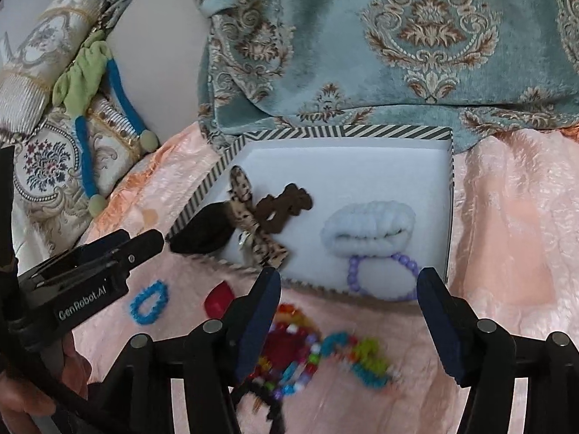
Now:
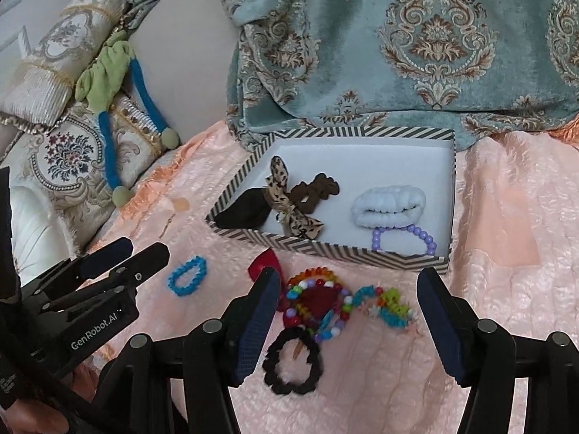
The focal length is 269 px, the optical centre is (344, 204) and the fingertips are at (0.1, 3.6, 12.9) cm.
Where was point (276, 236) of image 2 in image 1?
[233, 265]
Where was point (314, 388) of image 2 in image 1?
out of view
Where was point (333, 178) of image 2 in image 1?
[305, 190]
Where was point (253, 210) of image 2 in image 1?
[211, 231]
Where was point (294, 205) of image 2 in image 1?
[258, 224]
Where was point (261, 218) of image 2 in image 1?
[222, 240]
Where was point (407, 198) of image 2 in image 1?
[391, 219]
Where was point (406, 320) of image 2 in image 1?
[385, 379]
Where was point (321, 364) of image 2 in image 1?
[283, 423]
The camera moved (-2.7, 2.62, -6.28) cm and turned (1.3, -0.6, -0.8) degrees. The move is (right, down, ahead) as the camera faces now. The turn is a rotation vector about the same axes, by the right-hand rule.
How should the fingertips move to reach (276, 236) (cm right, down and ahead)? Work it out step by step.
In image 1: (233, 265)
Lens distortion: too large to triangulate
Estimated depth ≈ 30.0 cm
Right of the camera ≈ -7.8 cm
Down from the camera ≈ 3.6 cm
Offset = (right, down, depth) − fingertips = (-7.8, 3.6, 30.0) − (0.1, 3.6, 12.9) = (-7.9, 0.0, 17.1) cm
Between the fingers? no
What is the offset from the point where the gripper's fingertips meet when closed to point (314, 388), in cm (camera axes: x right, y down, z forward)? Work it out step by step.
In image 1: out of view, so can't triangulate
Estimated depth ≈ 19.3 cm
Right of the camera ≈ -2.6 cm
Down from the camera ≈ 16.0 cm
Offset = (right, down, depth) − fingertips = (-2.6, 16.0, 19.3) − (0.1, 3.6, 12.9) = (-2.7, 12.4, 6.4) cm
Between the fingers? no
